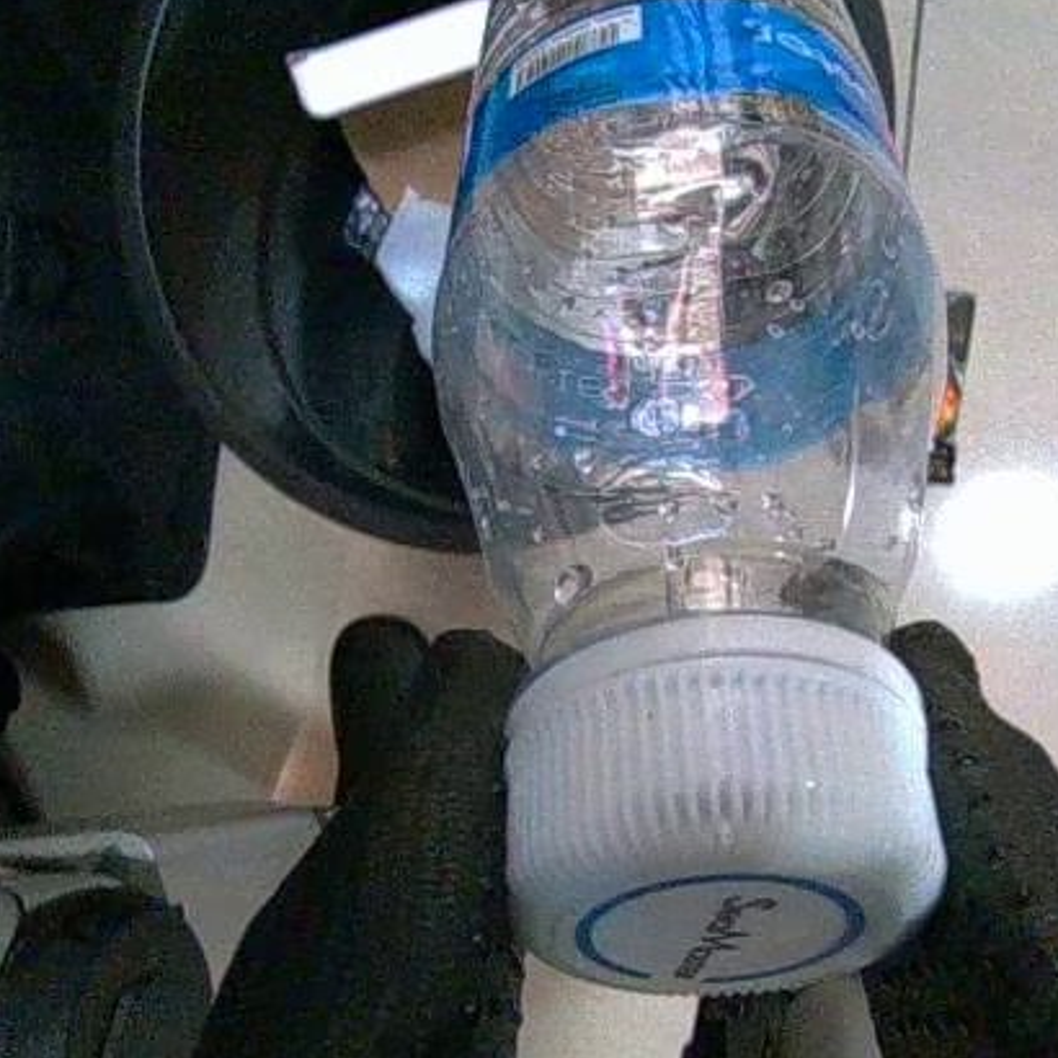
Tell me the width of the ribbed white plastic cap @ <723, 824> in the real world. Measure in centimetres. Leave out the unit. 2.8
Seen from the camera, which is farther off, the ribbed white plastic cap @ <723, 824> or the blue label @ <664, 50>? blue label
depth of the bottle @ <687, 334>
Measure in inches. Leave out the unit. 3.8
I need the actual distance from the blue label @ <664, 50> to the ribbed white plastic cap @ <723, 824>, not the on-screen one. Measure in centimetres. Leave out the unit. 8.3
